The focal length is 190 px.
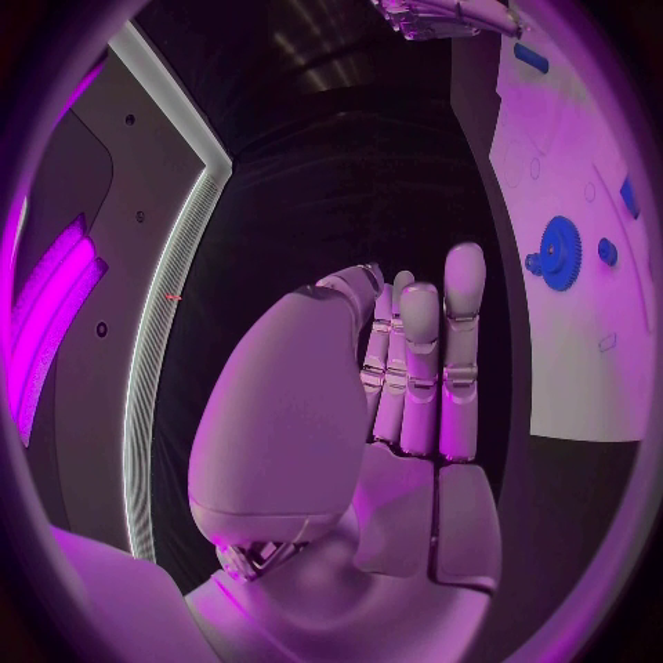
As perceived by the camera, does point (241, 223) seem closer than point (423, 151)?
No

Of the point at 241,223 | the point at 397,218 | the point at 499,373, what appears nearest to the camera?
the point at 499,373

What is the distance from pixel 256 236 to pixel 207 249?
0.50m

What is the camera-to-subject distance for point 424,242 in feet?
2.03

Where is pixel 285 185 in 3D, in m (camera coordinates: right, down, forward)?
(-0.290, -0.690, 0.961)

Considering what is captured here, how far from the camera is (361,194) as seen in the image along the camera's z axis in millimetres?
760

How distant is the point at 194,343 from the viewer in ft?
3.09

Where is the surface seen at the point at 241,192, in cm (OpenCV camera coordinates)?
(-68.5, -81.9, 114.0)

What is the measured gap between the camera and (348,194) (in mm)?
783

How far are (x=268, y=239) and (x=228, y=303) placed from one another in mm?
339

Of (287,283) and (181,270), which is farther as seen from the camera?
(181,270)

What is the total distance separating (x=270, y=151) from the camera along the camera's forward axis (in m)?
1.15

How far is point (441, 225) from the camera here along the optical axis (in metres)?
0.60

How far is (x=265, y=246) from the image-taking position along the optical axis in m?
0.89

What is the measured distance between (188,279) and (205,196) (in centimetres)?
57.0

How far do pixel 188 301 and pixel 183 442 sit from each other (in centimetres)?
73.2

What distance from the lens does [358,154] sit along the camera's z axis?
32.35 inches
